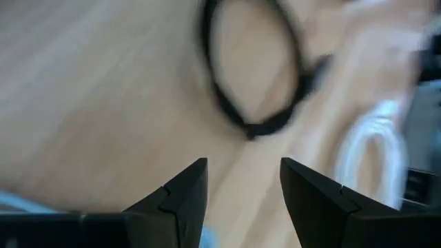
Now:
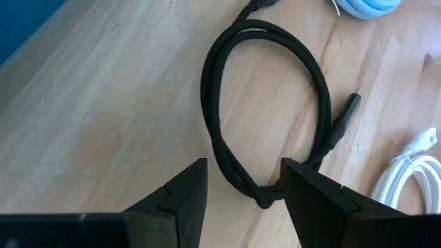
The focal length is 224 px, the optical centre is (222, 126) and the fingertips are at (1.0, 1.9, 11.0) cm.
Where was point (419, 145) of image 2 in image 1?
[381, 111]
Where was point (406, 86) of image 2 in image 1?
[374, 63]
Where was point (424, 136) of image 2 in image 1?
[385, 105]
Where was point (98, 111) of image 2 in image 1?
out of view
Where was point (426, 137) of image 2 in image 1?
[387, 106]
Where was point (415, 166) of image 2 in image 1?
[376, 127]
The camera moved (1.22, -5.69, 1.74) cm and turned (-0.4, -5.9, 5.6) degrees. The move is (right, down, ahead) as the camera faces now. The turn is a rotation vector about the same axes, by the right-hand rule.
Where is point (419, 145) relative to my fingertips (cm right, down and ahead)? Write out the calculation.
In image 1: (381, 111)
Lens distortion: small
With the camera's turn undone = (381, 111) rotated by (0.4, 5.9, -5.6) degrees = (416, 90)
Parallax in y = 90 − 145 = -55 px
Pixels from centre = 90 − 126 = -36 px
Depth = (focal length × move down − pixels from centre × move ahead) ÷ parallax = (224 × (-5.69) − (-36) × 1.74) ÷ (-55) = (-1274.56 − (-62.64)) ÷ (-55) = -1211.92 ÷ (-55) = 22.0 cm
Right of the camera ≈ 19.6 cm
Down from the camera ≈ 1.9 cm
Offset = (right, down, depth) − fingertips = (19.6, 1.9, 22.0) − (1.0, 1.9, 11.0) = (18.6, 0.0, 11.0) cm
Between the fingers? no
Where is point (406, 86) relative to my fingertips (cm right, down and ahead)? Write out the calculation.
In image 1: (374, 63)
Lens distortion: small
With the camera's turn undone = (374, 63) rotated by (0.4, 5.9, -5.6) degrees = (403, 39)
Parallax in y = 39 − 86 = -47 px
Pixels from centre = 39 − 126 = -87 px
Depth = (focal length × move down − pixels from centre × move ahead) ÷ parallax = (224 × (-5.69) − (-87) × 1.74) ÷ (-47) = (-1274.56 − (-151.38)) ÷ (-47) = -1123.18 ÷ (-47) = 23.9 cm
Right of the camera ≈ 20.0 cm
Down from the camera ≈ -4.3 cm
Offset = (right, down, depth) − fingertips = (20.0, -4.3, 23.9) − (1.0, 1.9, 11.0) = (19.0, -6.2, 12.9) cm
Between the fingers? no
